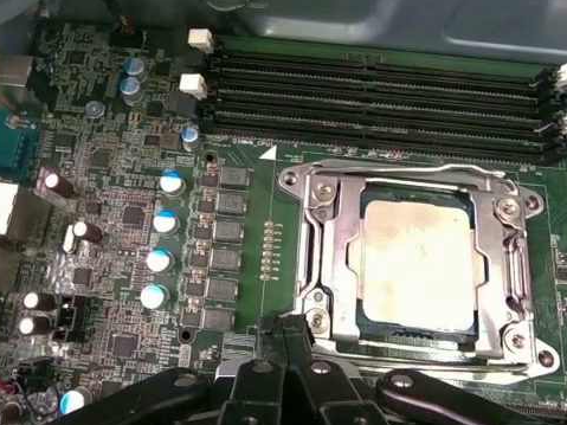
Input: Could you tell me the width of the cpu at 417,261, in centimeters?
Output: Around 4.4 centimeters across.
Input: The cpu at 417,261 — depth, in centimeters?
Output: Its depth is about 16.6 centimeters.
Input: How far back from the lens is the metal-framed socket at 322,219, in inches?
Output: About 6.9 inches.
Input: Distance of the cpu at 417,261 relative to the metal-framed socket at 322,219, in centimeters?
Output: Around 3.6 centimeters.
